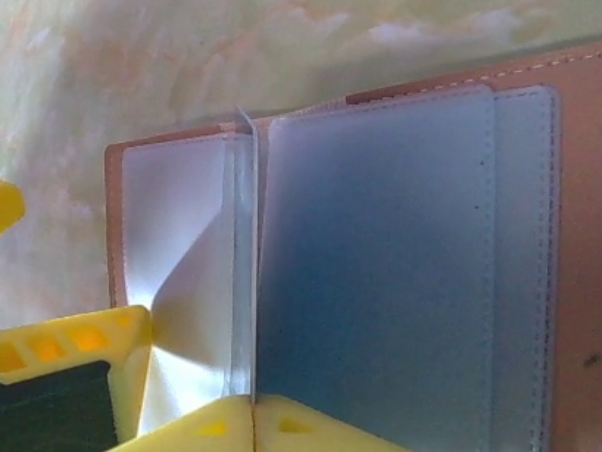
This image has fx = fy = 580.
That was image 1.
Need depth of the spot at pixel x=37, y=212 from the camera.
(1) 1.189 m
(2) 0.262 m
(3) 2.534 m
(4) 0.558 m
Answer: 2
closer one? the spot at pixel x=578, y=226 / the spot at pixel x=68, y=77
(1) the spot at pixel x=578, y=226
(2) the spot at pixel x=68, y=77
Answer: 1
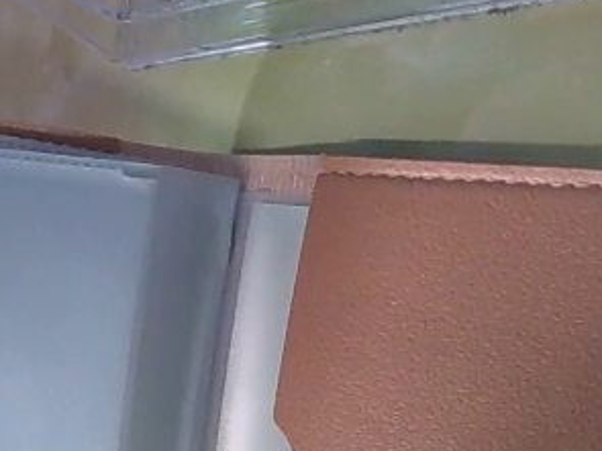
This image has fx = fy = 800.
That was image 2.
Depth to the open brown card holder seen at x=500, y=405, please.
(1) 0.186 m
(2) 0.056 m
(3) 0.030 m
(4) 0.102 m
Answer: 4
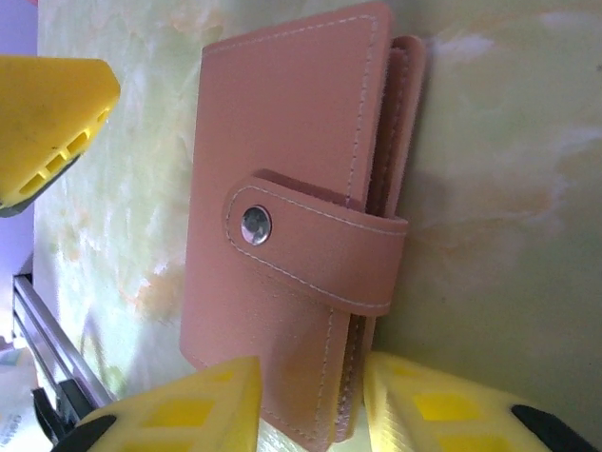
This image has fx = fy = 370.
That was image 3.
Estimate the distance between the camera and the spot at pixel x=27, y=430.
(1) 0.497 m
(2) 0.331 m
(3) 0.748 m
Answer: 2
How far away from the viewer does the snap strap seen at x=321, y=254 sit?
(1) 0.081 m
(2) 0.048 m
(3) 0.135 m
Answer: 1
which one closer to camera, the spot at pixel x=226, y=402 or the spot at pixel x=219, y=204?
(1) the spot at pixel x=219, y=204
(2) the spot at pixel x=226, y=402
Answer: 2
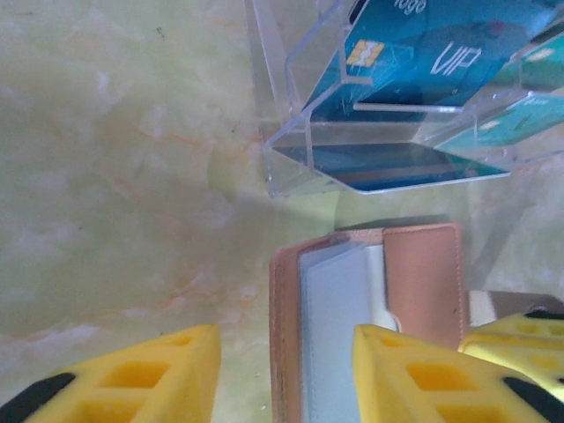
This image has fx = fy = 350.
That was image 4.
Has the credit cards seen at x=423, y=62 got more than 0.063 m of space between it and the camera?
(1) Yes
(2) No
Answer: 1
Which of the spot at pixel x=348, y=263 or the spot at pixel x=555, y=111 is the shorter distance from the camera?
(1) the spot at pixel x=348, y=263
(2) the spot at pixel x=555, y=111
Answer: 1
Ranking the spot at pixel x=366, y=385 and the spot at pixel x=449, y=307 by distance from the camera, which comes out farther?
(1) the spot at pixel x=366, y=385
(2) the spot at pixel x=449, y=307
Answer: 2
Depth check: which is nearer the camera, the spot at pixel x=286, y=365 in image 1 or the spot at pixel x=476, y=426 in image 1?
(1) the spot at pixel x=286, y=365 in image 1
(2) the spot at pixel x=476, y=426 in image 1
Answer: 2
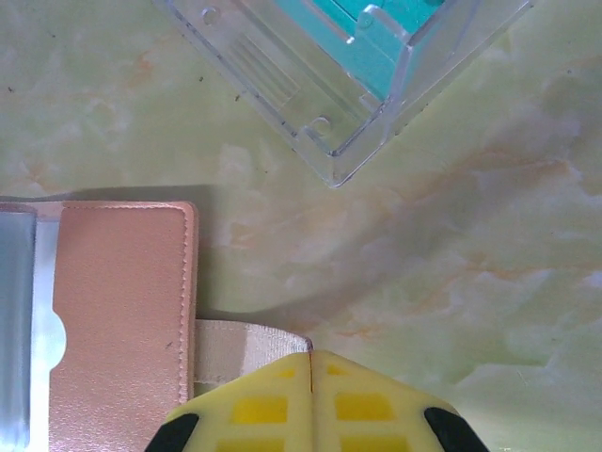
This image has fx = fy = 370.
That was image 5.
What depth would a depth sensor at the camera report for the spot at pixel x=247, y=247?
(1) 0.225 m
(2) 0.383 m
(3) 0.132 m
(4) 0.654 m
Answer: 3
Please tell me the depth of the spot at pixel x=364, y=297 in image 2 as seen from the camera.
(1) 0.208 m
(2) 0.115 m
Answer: 2
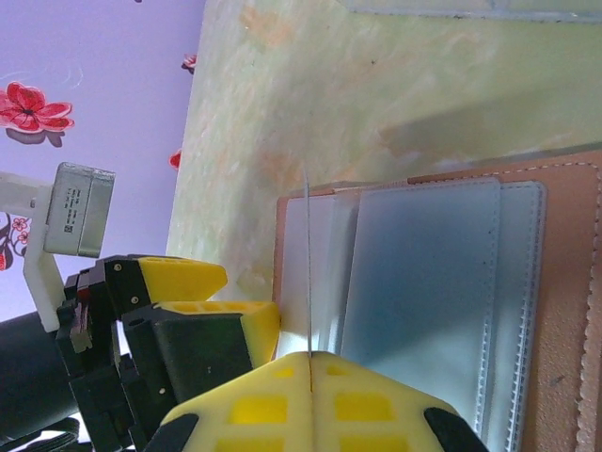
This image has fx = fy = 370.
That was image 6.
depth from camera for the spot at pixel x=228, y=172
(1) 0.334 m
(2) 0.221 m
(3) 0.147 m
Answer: 1
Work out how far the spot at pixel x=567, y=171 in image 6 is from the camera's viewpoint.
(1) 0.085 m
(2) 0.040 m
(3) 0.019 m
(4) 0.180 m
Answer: 1
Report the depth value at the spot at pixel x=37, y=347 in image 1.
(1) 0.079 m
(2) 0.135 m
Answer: 2
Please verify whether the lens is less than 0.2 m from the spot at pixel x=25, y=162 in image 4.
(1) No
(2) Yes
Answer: 2
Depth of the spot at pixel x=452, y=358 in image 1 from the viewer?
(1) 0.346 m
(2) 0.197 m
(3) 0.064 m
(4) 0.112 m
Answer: 4
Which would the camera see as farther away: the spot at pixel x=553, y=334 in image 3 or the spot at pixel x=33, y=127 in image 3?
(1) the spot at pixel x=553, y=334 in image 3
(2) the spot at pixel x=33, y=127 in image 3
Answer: 2
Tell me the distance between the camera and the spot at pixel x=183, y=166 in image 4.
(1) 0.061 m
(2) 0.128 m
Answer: 2
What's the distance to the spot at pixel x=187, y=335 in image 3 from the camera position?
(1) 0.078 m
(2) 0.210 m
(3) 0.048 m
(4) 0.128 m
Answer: 4
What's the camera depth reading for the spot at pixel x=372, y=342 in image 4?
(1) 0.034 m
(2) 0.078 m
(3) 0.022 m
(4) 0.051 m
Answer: 2
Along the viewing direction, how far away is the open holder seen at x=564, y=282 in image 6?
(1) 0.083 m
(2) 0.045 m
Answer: 1
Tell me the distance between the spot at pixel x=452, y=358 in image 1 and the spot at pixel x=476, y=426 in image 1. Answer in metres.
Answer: 0.012 m
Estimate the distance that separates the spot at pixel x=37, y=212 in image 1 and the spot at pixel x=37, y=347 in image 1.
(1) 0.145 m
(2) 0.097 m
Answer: 1
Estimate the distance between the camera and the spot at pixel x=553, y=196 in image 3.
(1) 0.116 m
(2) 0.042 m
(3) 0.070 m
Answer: 3
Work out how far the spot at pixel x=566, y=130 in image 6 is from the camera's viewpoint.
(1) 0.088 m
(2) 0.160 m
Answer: 1
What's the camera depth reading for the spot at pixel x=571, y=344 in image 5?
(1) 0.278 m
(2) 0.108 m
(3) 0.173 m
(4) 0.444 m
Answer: 2
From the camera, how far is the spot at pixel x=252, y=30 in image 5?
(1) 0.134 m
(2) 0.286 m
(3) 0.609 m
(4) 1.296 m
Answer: 1
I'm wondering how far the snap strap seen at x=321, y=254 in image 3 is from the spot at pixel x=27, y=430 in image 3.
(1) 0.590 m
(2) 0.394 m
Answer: 2
